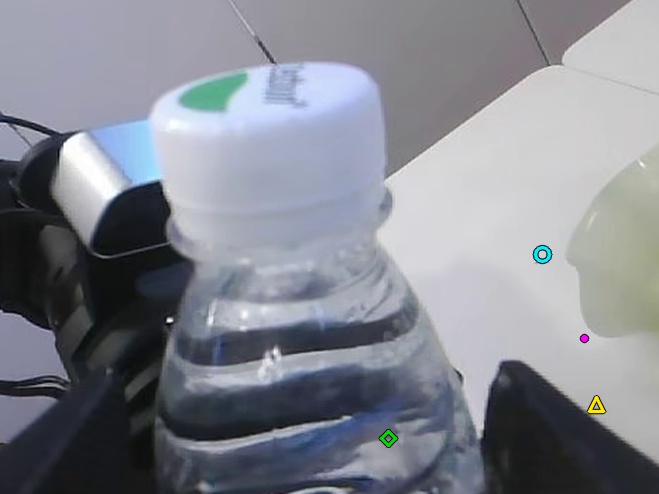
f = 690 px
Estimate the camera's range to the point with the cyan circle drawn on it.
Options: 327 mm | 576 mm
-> 576 mm
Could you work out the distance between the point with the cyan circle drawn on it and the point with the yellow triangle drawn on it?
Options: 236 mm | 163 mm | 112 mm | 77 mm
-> 163 mm
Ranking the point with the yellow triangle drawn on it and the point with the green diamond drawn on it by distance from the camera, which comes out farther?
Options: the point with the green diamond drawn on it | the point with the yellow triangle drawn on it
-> the point with the yellow triangle drawn on it
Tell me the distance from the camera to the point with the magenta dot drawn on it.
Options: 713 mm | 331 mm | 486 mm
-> 486 mm
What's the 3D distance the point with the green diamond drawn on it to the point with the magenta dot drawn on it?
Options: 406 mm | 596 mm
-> 406 mm
